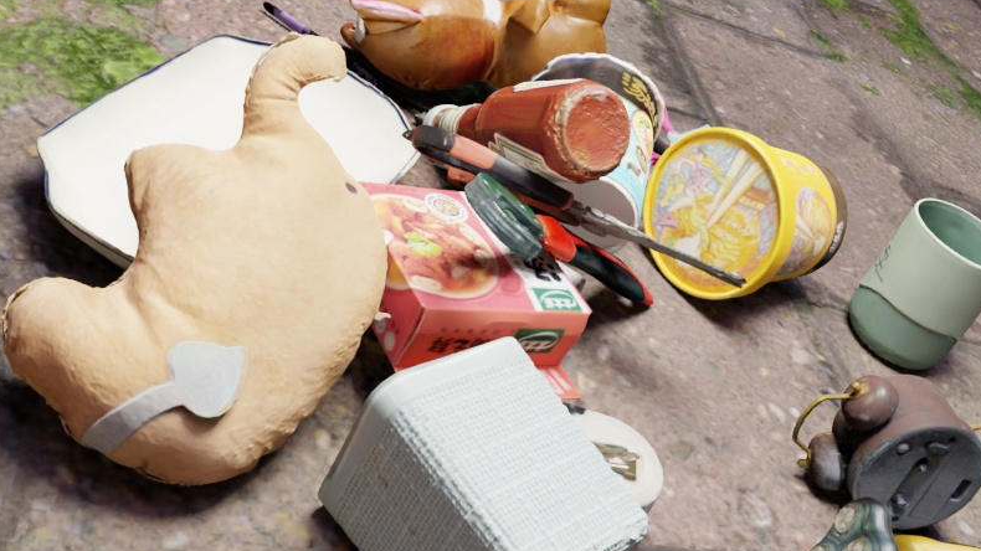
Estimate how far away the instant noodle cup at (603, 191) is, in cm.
79.4
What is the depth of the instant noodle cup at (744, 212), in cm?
82.3
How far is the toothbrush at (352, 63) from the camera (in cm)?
85.0
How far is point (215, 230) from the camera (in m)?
0.50
